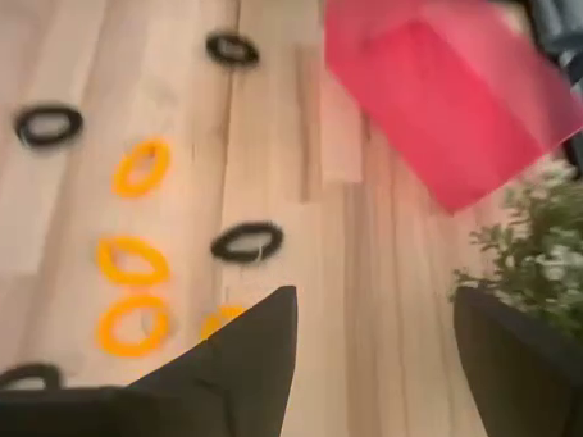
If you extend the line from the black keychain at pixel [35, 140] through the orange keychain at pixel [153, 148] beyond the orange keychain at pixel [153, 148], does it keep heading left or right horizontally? Right.
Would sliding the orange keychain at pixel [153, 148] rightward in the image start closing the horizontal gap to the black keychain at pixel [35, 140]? No.
